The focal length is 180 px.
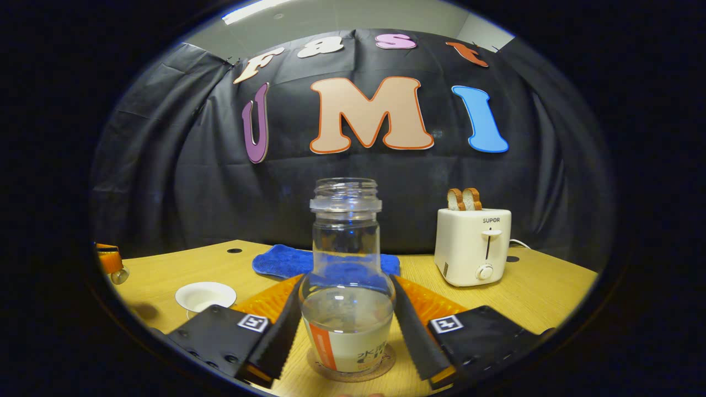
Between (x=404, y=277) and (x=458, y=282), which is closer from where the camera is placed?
(x=458, y=282)

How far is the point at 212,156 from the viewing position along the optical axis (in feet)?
2.176

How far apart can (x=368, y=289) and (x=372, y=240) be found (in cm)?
3.5

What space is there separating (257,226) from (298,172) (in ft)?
0.990

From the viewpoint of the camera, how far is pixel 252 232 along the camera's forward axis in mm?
631

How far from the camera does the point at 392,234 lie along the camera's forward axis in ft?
1.753

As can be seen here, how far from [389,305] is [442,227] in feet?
1.173

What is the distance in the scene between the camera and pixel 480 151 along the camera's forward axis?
1.452ft

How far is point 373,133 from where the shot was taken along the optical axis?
0.501 metres

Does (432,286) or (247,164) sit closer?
(432,286)

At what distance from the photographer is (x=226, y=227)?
66.4 cm

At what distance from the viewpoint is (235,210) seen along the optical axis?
642 mm

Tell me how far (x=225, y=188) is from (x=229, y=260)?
41.2 centimetres

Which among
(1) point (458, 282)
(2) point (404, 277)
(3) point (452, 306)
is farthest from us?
(2) point (404, 277)

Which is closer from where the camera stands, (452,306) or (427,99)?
(452,306)

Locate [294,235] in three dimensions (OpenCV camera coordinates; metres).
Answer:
(-0.213, 0.133, 0.591)

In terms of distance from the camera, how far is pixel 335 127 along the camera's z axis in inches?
20.46

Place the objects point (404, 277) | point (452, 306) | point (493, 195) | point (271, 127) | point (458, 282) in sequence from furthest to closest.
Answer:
point (271, 127)
point (493, 195)
point (404, 277)
point (458, 282)
point (452, 306)

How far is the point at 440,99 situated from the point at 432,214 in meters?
0.449

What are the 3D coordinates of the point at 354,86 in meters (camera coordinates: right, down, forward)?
(0.003, -0.465, 0.494)

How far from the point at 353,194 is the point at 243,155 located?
2.395ft

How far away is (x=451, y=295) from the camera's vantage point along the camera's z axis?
0.842ft

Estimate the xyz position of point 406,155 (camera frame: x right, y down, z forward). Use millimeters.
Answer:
(158, -162, 496)
